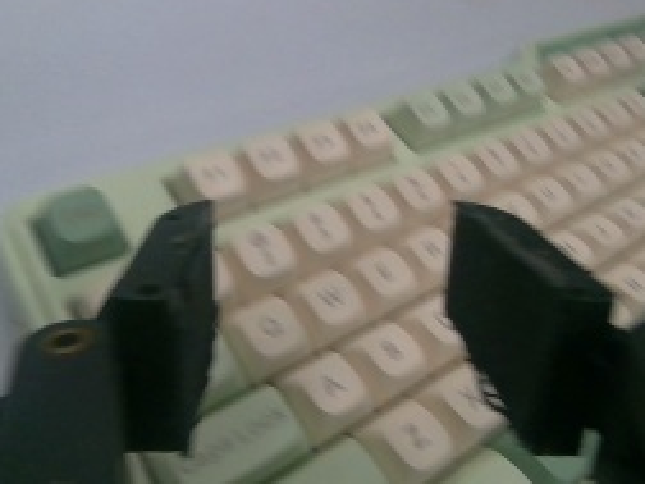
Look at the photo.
From the viewpoint of this photo, point x=303, y=226 is 149 millimetres away.
Between point x=206, y=147 and point x=49, y=8, the greater distance from the camera belongs to point x=49, y=8.
The distance between the lens and point x=556, y=113 is 235 millimetres.
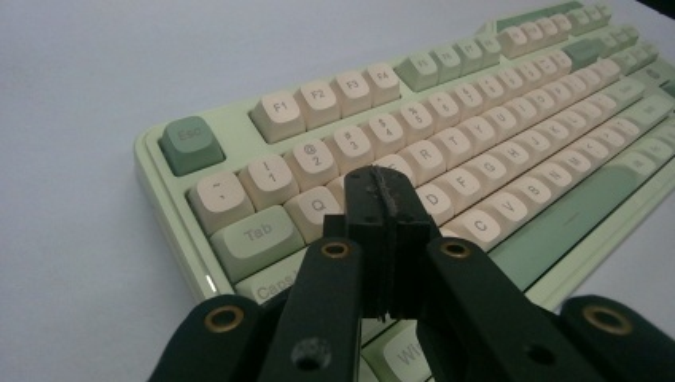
From the viewpoint of this photo, point x=300, y=19 is 258 millimetres away.
Between point x=578, y=61 and point x=136, y=218, the greater distance from the camera belongs to point x=578, y=61.
The distance between the lens and point x=113, y=94 is 181 millimetres.
